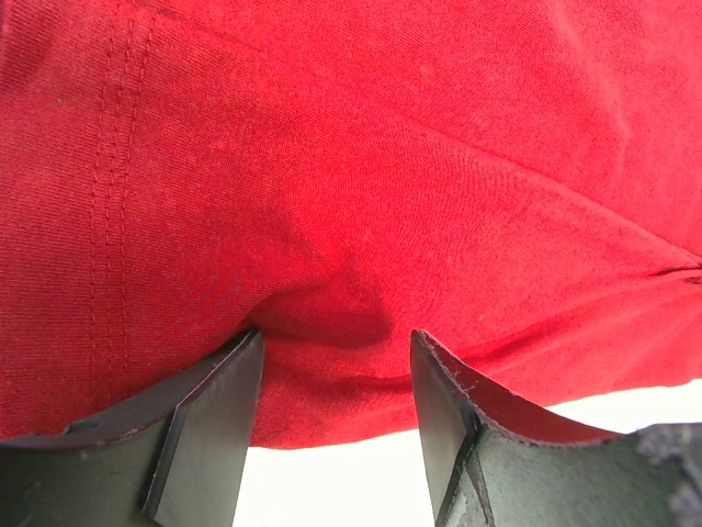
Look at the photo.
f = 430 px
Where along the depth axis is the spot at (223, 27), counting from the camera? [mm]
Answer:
I'd say 108mm.
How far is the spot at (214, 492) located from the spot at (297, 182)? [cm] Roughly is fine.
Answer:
Around 9cm.
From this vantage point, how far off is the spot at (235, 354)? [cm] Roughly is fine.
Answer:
Close to 12cm.
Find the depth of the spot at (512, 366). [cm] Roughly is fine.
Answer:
Its depth is about 22cm.
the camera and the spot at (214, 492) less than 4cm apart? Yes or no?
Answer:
No.
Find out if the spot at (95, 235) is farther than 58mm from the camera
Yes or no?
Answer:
Yes.
